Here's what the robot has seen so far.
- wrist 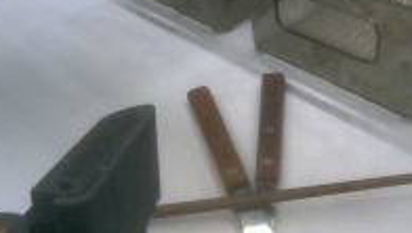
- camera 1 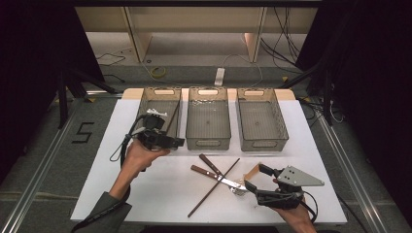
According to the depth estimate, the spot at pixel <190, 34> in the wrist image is 39.8 cm from the camera.
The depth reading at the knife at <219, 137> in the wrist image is 27.3 cm.
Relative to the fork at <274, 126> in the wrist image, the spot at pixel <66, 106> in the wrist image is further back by 7.0 cm.
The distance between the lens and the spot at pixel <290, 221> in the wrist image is 23.1 cm.
